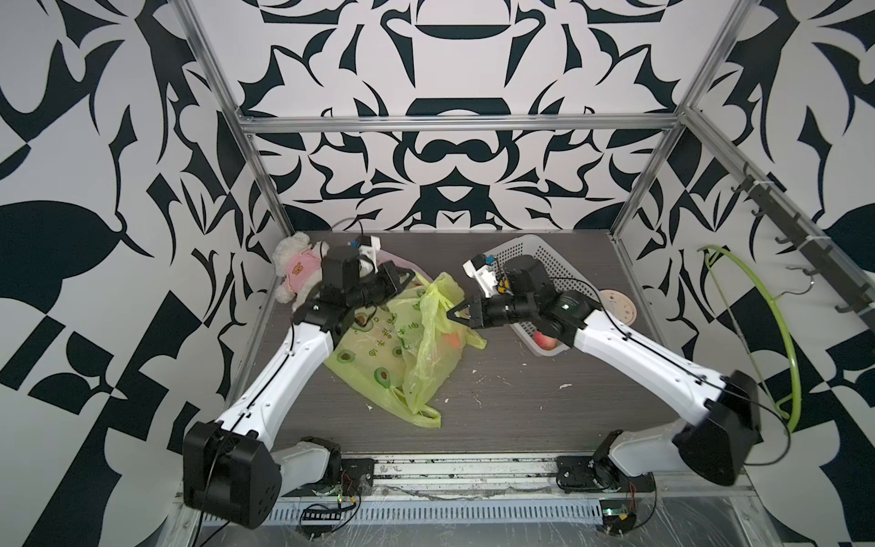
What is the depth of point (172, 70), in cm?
76.6
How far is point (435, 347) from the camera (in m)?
0.715
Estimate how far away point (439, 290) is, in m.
0.746
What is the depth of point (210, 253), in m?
0.857
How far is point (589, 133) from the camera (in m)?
0.997
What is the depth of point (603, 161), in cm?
106.3
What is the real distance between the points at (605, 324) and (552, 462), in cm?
43.7
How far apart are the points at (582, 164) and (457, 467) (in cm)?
91.8
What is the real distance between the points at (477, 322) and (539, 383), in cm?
37.3
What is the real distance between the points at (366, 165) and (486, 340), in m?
0.638
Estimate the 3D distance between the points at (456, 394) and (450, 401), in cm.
2.2
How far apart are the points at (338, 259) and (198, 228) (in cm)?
46.7
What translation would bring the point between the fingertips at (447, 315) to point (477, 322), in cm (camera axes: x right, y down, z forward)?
5.3, -0.1, -9.0
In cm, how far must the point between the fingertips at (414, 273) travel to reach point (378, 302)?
10.5
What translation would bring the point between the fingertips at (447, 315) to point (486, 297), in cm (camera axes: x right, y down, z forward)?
7.1, -4.4, -6.6
